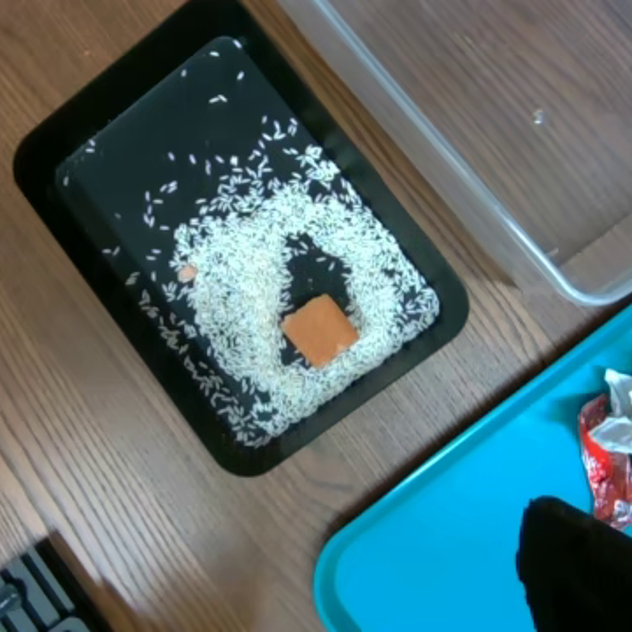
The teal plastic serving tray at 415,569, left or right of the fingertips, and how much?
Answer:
right by 4.3 inches
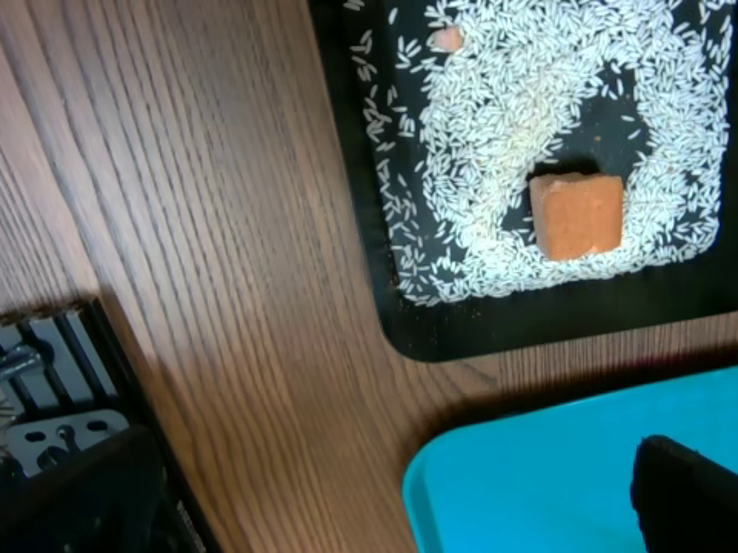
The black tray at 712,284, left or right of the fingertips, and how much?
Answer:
right by 6.5 inches
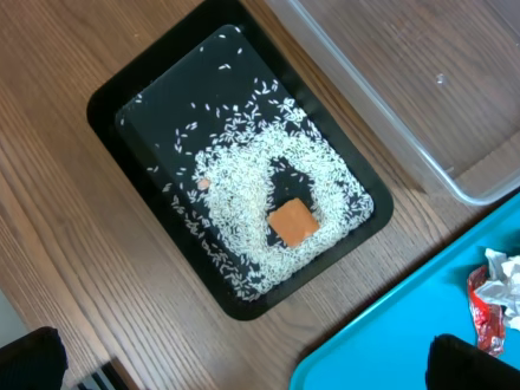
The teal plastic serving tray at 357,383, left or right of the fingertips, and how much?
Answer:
right by 4.3 inches
